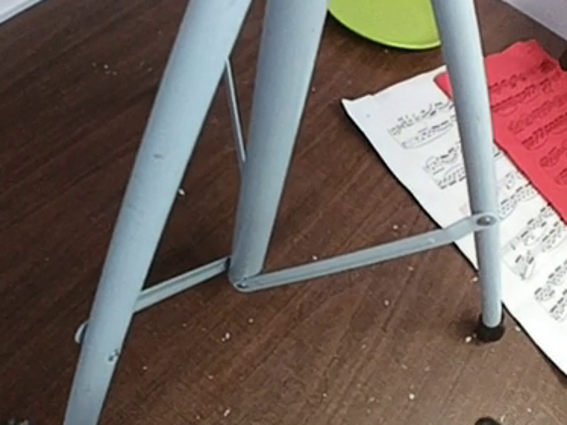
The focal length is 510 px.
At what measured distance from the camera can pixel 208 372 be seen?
29.8 cm

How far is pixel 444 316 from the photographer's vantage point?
343 mm

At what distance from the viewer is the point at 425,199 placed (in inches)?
15.54

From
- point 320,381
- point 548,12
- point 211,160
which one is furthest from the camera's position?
point 548,12

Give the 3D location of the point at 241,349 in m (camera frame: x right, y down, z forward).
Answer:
(-0.025, 0.085, 0.310)

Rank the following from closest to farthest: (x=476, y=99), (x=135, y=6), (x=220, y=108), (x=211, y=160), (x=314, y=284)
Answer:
(x=476, y=99) → (x=314, y=284) → (x=211, y=160) → (x=220, y=108) → (x=135, y=6)

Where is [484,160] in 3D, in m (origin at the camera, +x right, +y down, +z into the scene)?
(0.079, -0.020, 0.191)

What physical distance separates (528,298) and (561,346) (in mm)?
46

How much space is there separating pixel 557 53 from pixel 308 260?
45.2cm

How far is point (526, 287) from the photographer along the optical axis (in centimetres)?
36.5

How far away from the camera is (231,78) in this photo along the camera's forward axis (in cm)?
43.7

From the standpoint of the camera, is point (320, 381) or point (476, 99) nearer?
point (476, 99)

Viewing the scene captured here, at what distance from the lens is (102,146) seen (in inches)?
14.81

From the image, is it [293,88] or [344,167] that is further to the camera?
[344,167]

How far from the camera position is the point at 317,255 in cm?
35.4

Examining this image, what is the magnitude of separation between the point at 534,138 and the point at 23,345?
1.545 feet

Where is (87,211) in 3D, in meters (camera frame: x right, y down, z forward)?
(-0.139, 0.000, 0.343)

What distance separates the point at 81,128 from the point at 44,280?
0.440ft

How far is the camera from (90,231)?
0.336 meters

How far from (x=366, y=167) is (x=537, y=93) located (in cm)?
25.0

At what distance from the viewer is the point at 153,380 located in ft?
0.949

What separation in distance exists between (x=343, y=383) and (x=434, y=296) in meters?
0.094

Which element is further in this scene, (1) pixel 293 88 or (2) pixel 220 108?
(2) pixel 220 108
